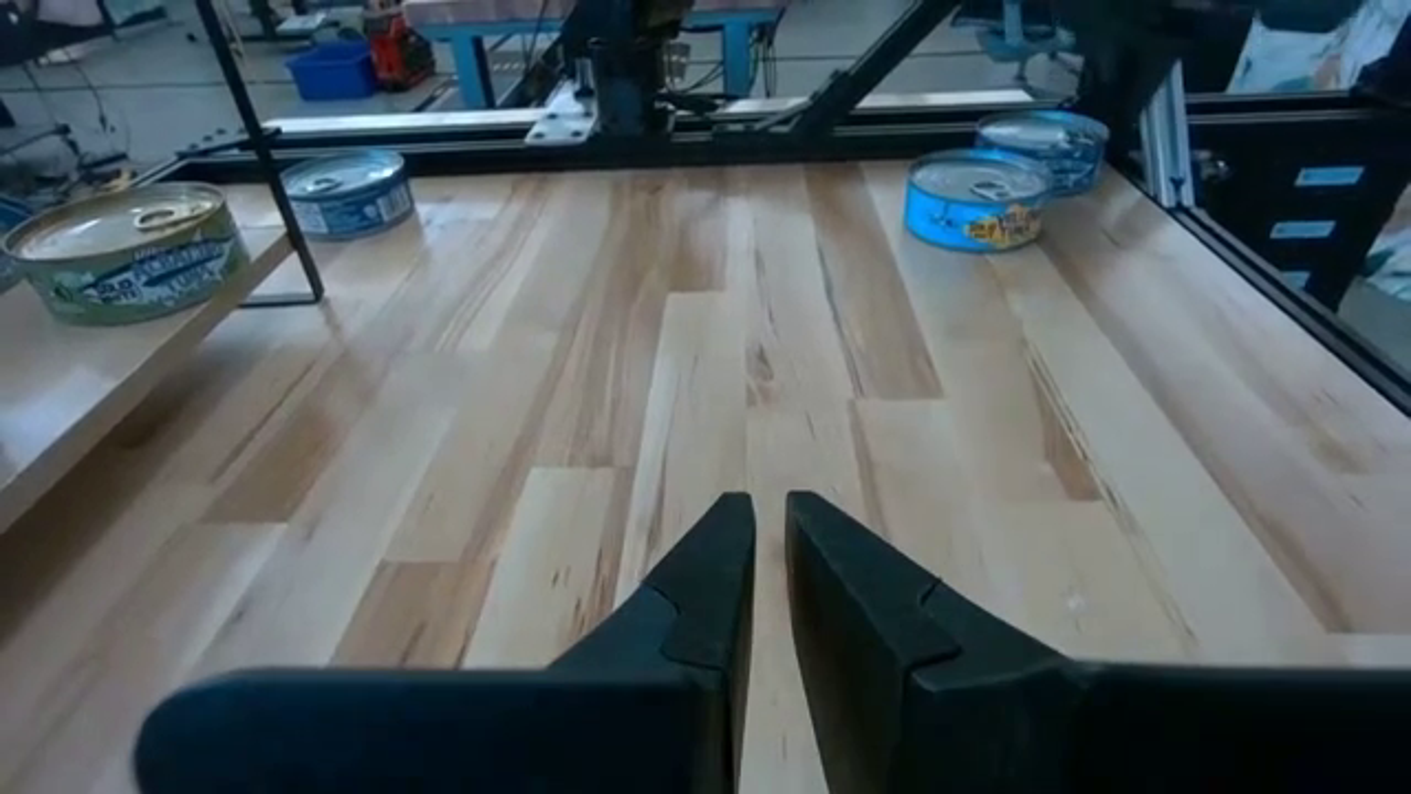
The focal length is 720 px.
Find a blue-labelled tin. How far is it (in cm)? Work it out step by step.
Position in the image: (977, 188)
Edge pixels: (907, 201), (1046, 201)
Span in the image = 1046 − 907 = 139 px
Physical span ≈ 8.0 cm
Distance from the camera = focal length × physical span ÷ span in the image = 720 × 8.0 ÷ 139 = 41.4 cm
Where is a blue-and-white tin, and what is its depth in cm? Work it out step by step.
Position in the image: (1054, 135)
Edge pixels: (979, 133), (1099, 163)
Span in the image = √((1099 − 979)² + (163 − 133)²) = 124 px
Physical span ≈ 8.1 cm
Distance from the camera = focal length × physical span ÷ span in the image = 720 × 8.1 ÷ 124 = 47.0 cm
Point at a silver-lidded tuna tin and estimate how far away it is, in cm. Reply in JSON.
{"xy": [124, 254], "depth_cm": 30.4}
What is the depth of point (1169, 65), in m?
0.467
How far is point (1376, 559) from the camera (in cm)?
23.5
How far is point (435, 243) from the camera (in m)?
0.472
